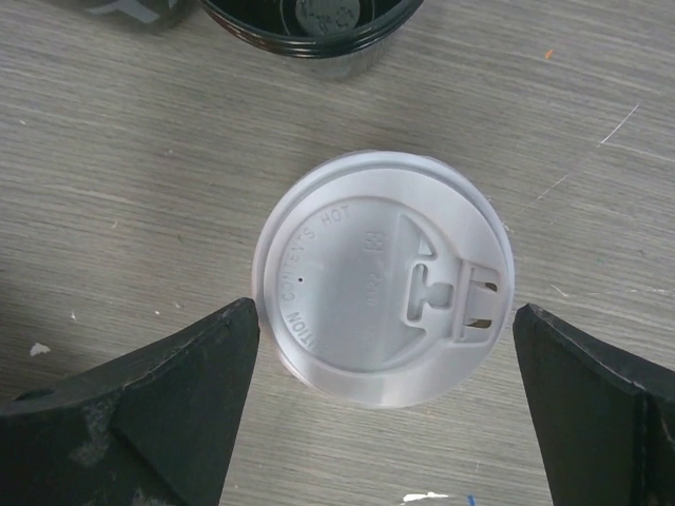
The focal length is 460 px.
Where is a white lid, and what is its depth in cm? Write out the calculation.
Location: (385, 266)
Edge pixels: (258, 240), (508, 313)
Span in pixels = sqrt((508 - 258)**2 + (313 - 240)**2) = 260 px
Real span ~ 8.2 cm
Distance = focal length * real span / span in pixels = 460 * 8.2 / 260 = 14.5 cm
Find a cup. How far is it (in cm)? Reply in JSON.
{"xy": [335, 37], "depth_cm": 13.6}
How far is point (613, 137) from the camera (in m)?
0.246
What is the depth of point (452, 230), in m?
0.140
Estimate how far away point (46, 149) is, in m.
0.231
